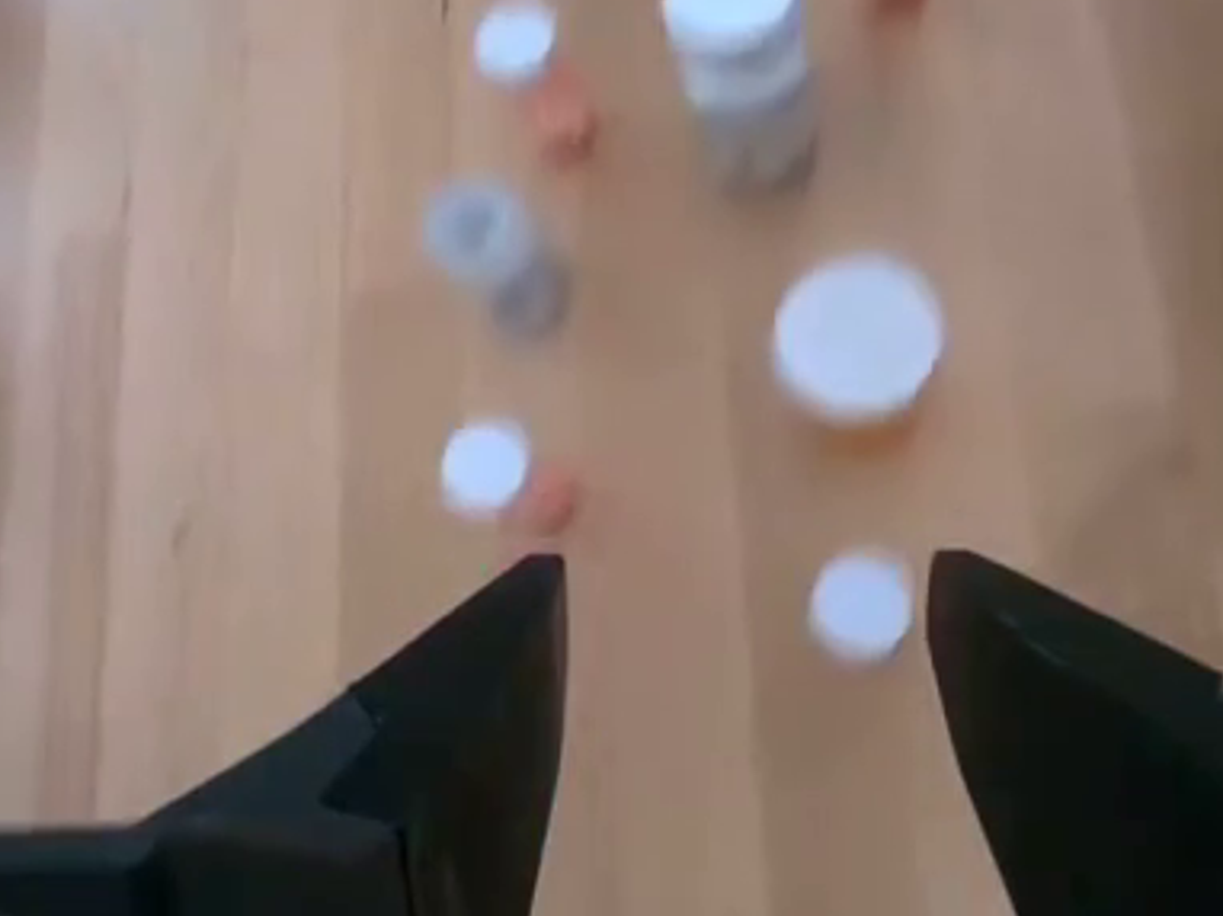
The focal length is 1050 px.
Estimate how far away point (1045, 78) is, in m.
0.355
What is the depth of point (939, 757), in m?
0.313
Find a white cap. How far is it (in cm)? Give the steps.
Position in the image: (862, 315)
Edge pixels: (858, 254), (858, 424)
Size in the image = 424 − 254 = 170 px
Actual size ≈ 4.8 cm
Depth = focal length × actual size / size in the image = 1050 × 4.8 / 170 = 29.6 cm
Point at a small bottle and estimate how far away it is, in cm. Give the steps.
Position in the image: (485, 241)
Edge pixels: (469, 287), (535, 222)
Size in the image = √((535 − 469)² + (287 − 222)²) = 93 px
Actual size ≈ 2.9 cm
Depth = focal length × actual size / size in the image = 1050 × 2.9 / 93 = 32.7 cm
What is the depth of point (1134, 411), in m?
0.325
